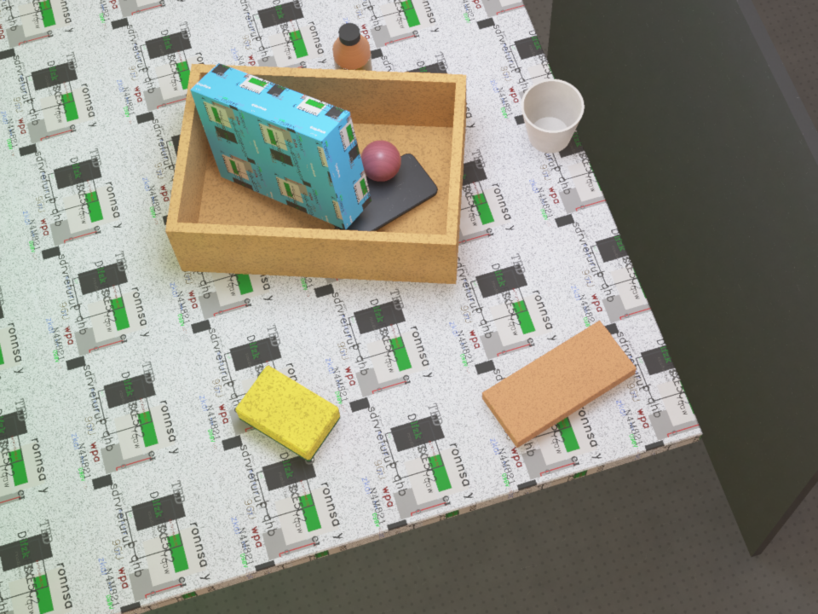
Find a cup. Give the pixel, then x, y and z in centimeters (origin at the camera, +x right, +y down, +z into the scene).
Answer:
[551, 114], at (20.5, -27.6, 201.8)

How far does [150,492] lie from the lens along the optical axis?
181.8 centimetres

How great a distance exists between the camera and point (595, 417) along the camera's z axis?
1.839 m

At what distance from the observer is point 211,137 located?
75.82 inches

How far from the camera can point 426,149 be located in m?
2.009

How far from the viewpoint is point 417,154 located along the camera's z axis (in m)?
2.006

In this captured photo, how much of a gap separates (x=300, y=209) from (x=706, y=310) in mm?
900

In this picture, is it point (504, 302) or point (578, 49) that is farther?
point (578, 49)

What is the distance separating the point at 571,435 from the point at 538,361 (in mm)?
106

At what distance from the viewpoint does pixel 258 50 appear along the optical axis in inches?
82.35

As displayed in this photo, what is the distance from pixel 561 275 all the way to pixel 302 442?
427mm

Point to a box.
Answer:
[558,384]

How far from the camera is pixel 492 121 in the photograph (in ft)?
6.653

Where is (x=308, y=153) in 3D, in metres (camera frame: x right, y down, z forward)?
(-0.129, -0.196, 1.803)

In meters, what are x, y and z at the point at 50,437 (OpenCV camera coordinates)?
(-0.472, 0.171, 1.853)

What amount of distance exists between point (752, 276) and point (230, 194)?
2.720 ft

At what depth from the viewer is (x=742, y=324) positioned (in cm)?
232.4

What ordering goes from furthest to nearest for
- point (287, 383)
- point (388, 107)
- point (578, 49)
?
1. point (578, 49)
2. point (388, 107)
3. point (287, 383)
